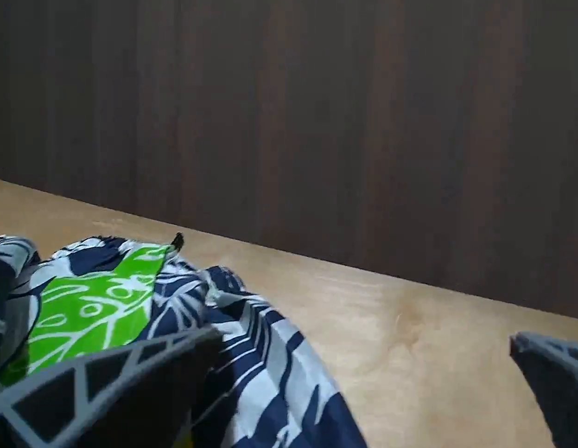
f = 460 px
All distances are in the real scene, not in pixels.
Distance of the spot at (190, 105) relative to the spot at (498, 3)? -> 76.1 centimetres
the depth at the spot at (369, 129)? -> 96.0 centimetres
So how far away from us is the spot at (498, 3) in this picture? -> 75.9 centimetres
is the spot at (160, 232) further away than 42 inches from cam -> No
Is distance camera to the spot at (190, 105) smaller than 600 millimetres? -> No
